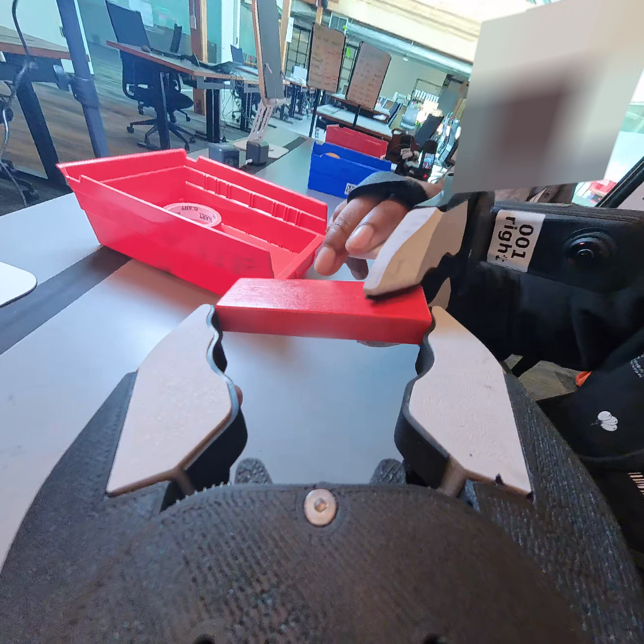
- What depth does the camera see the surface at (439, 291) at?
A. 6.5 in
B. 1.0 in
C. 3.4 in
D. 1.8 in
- A
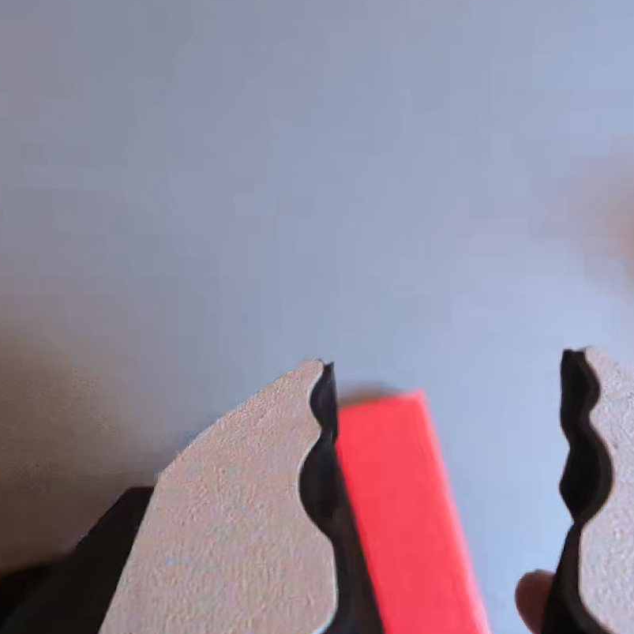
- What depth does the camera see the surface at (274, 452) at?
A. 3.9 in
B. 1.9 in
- A
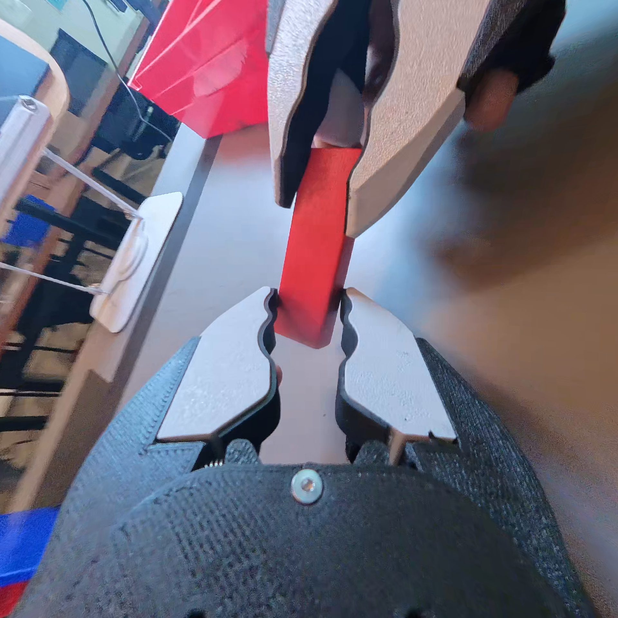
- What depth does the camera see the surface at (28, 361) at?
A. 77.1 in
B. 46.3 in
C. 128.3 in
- B
